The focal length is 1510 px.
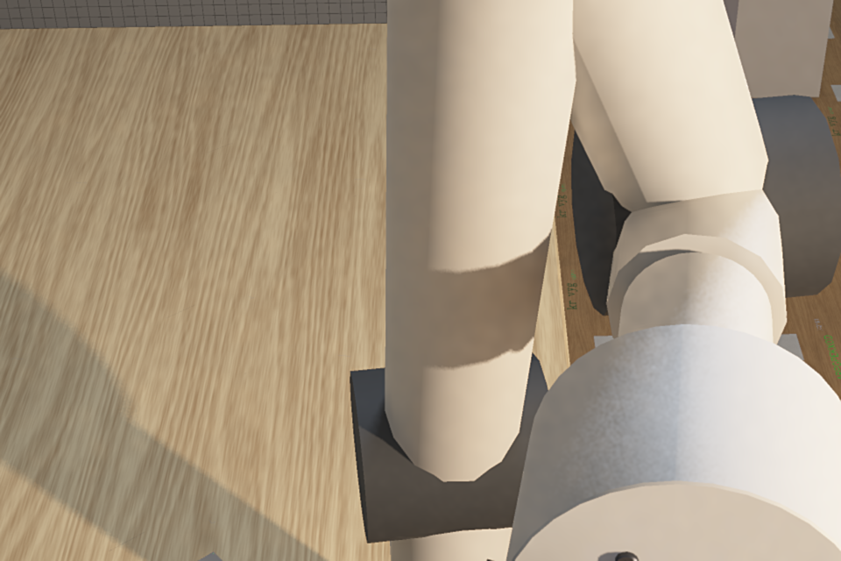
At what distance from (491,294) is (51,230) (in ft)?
2.002

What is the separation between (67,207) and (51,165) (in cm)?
5.9

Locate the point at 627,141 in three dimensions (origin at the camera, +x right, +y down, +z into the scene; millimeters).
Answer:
(57, -38, 411)

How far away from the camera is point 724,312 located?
1.284ft

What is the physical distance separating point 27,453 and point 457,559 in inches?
12.98

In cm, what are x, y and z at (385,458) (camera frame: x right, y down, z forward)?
(-1.3, 6.5, 54.6)

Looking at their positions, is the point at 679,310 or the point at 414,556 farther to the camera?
the point at 414,556

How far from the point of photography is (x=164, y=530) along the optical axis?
0.769 metres

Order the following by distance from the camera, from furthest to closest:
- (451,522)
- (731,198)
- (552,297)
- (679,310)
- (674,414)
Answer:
(552,297)
(451,522)
(731,198)
(679,310)
(674,414)

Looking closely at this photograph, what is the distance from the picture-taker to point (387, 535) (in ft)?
1.840

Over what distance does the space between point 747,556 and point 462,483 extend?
25.3 cm

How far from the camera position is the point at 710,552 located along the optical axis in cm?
30.4

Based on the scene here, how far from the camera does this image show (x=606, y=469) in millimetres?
308

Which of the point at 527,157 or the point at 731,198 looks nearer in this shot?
the point at 527,157

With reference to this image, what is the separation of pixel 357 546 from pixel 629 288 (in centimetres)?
36.8

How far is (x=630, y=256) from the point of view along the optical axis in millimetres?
428

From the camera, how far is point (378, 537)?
1.841ft

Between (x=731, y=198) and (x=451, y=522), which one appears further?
(x=451, y=522)

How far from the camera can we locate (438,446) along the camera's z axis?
528 millimetres

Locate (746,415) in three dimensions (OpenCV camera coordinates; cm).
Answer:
(6.9, 2.9, 31.8)

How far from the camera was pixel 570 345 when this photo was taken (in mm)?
2021

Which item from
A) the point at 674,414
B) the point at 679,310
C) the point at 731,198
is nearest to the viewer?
the point at 674,414

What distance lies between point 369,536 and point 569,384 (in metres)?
0.227
